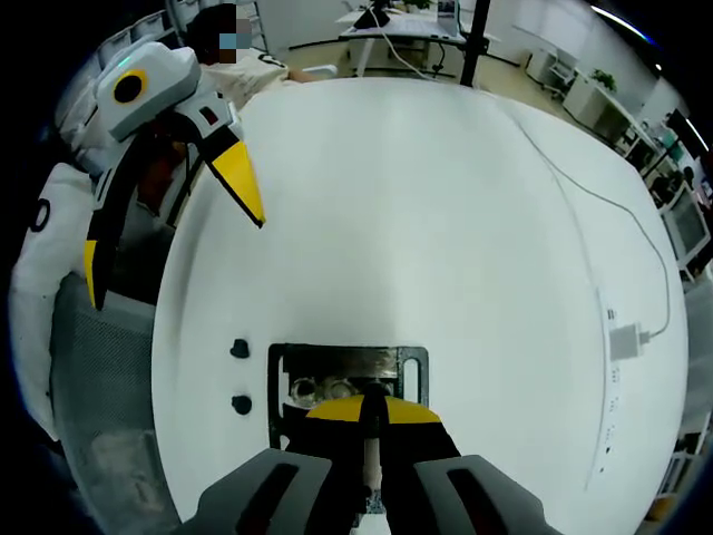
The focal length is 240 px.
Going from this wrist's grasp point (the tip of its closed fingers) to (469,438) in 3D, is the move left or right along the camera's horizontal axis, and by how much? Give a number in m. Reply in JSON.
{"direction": "right", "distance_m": 0.087}

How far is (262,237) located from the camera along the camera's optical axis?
23.0 centimetres

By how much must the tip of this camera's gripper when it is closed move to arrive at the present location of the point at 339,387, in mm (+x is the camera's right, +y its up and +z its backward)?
(-23, -4, -14)

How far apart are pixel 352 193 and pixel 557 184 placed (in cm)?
31.8

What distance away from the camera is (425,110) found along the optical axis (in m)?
0.302

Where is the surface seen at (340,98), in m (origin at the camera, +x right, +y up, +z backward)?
(-0.049, 0.325, -0.320)

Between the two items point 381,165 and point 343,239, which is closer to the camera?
point 343,239

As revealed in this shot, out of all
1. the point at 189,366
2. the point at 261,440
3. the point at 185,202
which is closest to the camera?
the point at 261,440

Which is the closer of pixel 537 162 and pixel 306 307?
pixel 306 307

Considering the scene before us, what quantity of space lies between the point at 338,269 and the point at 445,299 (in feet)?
0.334

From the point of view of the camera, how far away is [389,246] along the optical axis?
224 mm

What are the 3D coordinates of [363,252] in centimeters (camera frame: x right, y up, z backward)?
(-0.4, 3.0, -22.2)

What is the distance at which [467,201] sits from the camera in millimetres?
241

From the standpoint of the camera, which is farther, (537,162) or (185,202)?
(185,202)

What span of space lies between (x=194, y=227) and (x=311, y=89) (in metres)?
0.344

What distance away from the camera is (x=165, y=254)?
0.920 feet

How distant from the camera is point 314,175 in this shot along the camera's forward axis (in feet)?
0.839

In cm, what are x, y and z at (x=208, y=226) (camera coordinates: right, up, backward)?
(-19.7, 7.1, -23.9)

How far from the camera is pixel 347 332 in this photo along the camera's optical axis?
0.653 feet

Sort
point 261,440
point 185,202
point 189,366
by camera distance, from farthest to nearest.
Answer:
point 185,202 → point 189,366 → point 261,440

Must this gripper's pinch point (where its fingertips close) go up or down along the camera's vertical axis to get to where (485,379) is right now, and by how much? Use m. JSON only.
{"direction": "down", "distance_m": 0.024}

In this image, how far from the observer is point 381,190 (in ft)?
0.807

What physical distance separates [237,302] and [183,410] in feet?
0.475

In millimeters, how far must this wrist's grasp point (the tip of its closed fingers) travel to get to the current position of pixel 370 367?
24

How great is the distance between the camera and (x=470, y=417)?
0.172 meters

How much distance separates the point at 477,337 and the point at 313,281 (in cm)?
15.9

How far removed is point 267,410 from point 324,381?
83 mm
